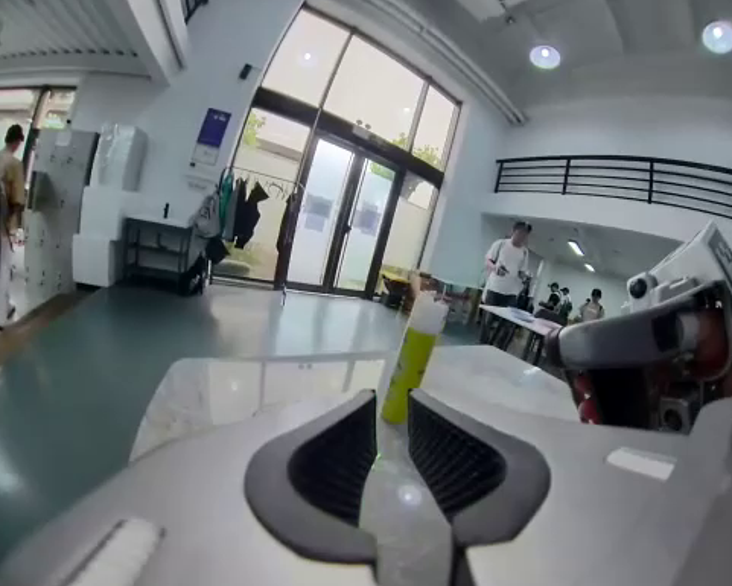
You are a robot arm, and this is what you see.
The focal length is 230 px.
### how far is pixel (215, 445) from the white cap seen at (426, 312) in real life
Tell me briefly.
The distance of the white cap seen at (426, 312) from pixel (215, 445) is about 14.8 in.

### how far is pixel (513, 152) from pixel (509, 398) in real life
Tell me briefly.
The distance of pixel (509, 398) from pixel (513, 152) is about 217.8 in.

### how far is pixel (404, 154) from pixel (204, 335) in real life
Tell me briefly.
The distance of pixel (204, 335) from pixel (404, 154) is about 152.4 in.

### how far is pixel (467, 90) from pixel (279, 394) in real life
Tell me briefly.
The distance of pixel (279, 394) from pixel (467, 90) is about 221.9 in.

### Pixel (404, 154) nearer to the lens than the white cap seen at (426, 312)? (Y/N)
N

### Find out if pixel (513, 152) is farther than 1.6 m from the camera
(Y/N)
Y

